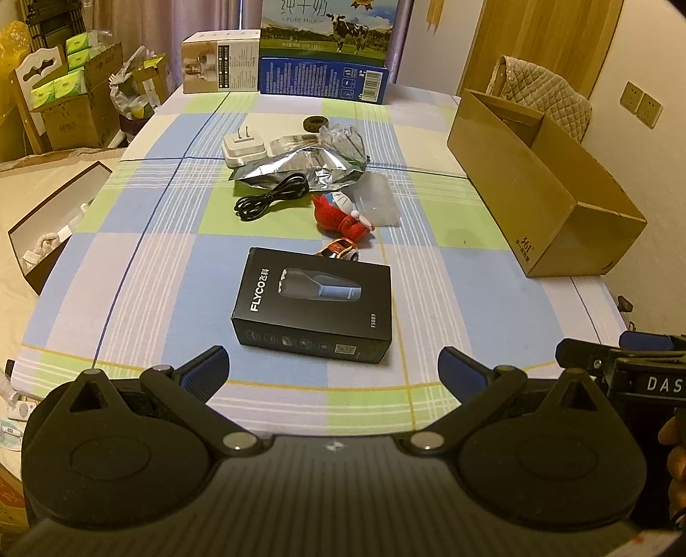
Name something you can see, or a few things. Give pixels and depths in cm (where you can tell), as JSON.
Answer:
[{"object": "black cable", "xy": [269, 199]}, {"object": "silver foil pouch", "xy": [300, 166], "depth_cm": 40.0}, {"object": "white plug adapter", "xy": [243, 148], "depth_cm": 43.1}, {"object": "small toy car", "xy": [338, 250]}, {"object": "black FLYCO shaver box", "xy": [315, 306], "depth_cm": 25.3}]

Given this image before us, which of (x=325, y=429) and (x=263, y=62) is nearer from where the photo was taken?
(x=325, y=429)

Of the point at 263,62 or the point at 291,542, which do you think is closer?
the point at 291,542

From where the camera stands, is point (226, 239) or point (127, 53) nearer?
point (226, 239)

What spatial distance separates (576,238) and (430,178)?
253 millimetres

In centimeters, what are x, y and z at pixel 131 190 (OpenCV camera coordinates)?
(-29.6, -11.9, 39.0)

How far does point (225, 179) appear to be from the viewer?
0.424 meters

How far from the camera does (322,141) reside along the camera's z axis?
17.96 inches

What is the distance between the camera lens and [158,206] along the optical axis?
1.231 feet

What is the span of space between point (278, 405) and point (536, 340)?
28.6 cm

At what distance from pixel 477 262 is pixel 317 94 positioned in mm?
510

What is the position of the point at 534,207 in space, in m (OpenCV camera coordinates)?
(0.255, -0.081, 0.345)

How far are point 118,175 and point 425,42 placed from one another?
122.8cm

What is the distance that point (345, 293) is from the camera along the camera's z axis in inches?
10.47

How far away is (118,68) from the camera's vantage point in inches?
37.19

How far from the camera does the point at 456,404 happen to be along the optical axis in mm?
254

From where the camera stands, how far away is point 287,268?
10.84 inches

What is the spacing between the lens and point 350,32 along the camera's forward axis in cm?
52.4
